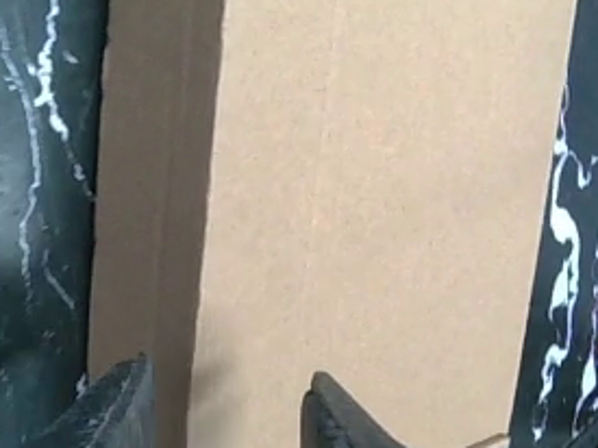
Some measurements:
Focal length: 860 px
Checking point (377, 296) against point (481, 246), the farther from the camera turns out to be point (481, 246).
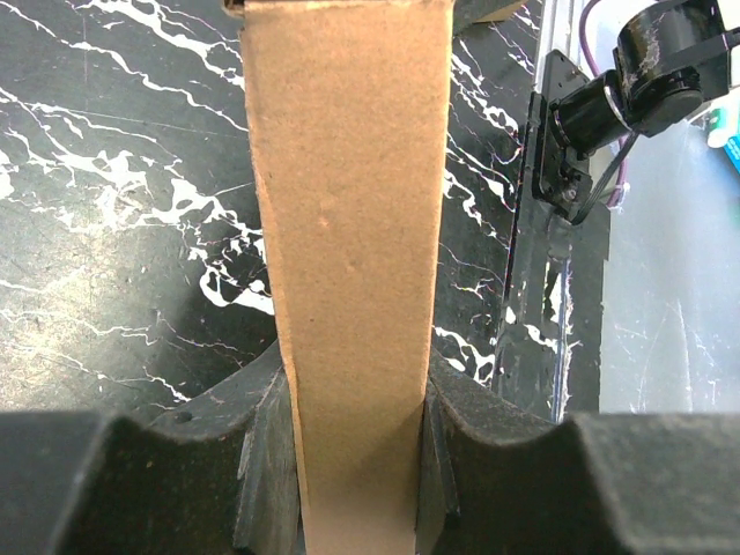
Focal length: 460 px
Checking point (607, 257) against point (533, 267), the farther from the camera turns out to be point (607, 257).
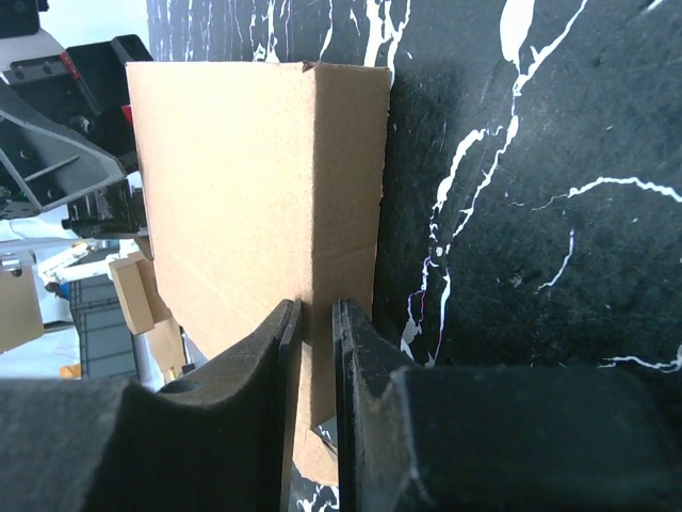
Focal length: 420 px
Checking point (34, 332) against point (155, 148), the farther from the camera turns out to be point (34, 332).
